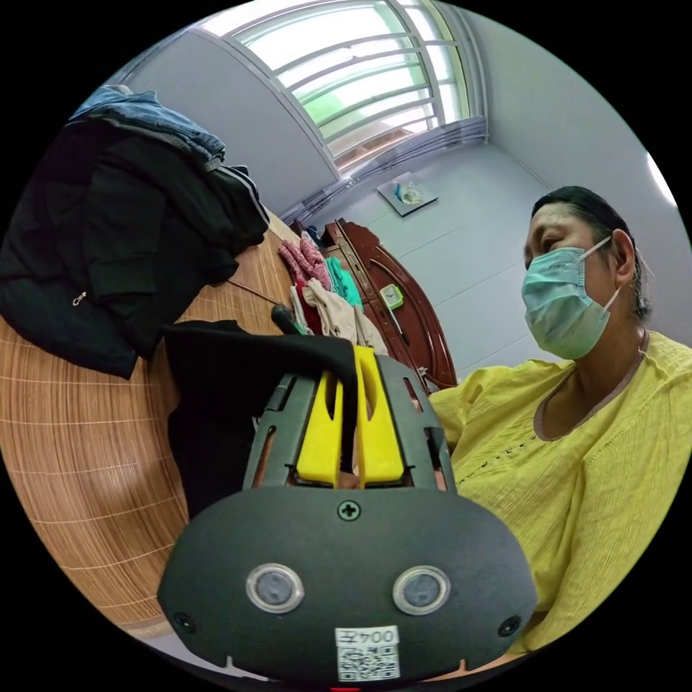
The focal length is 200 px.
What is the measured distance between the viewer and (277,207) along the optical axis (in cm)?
181.1

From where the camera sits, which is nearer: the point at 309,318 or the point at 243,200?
the point at 243,200

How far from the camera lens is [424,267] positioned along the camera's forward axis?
1.71 m

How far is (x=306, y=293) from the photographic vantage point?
34.91 inches

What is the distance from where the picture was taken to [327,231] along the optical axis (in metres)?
1.91

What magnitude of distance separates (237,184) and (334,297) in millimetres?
717

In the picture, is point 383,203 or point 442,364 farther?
point 383,203

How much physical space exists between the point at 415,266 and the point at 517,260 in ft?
3.27

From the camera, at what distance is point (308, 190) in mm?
1807

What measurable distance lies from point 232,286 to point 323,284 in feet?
1.98

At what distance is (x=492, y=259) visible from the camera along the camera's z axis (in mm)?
1460

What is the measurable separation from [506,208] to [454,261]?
0.99 metres

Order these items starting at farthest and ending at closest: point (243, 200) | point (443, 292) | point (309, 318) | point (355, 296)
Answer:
1. point (443, 292)
2. point (355, 296)
3. point (309, 318)
4. point (243, 200)

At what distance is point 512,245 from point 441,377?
1456mm

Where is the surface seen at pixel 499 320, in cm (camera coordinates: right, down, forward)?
(126.8, -27.2, 141.7)

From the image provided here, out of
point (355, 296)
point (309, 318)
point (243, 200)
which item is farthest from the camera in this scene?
point (355, 296)

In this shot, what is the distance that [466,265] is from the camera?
1561mm

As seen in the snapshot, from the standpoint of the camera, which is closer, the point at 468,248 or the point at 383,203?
the point at 468,248

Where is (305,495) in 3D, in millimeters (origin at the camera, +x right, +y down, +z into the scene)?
(-12, 42, 50)

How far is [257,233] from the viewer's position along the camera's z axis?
2.150 ft

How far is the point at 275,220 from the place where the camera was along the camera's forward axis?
4.082 feet

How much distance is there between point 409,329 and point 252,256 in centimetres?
131.9

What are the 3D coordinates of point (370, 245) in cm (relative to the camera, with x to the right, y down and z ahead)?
(23.5, -108.5, 188.9)
